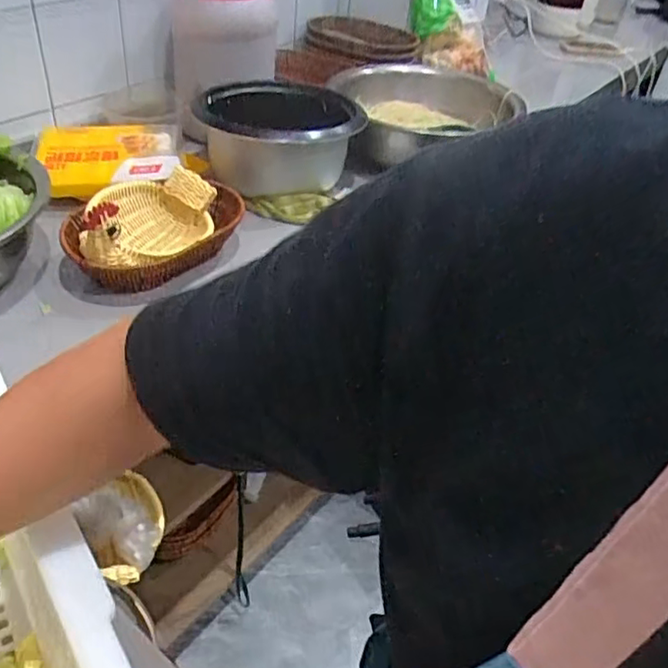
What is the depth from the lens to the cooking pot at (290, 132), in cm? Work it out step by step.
Edges: (194, 117), (367, 117)
True span across the view ≈ 26.6 cm
Span in pixels = 367 − 194 = 173 px
Focal length ≈ 610 px
Distance = focal length × true span / span in pixels = 610 × 26.6 / 173 = 93.8 cm
